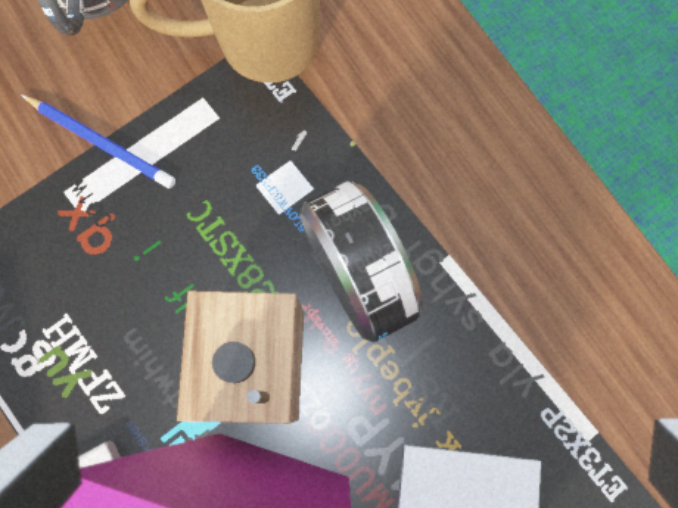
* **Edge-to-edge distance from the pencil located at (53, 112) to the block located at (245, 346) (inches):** 3.3
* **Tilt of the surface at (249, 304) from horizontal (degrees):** 0
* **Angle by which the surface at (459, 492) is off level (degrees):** 0
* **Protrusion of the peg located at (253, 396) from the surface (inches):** 1.4
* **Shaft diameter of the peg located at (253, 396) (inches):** 0.2
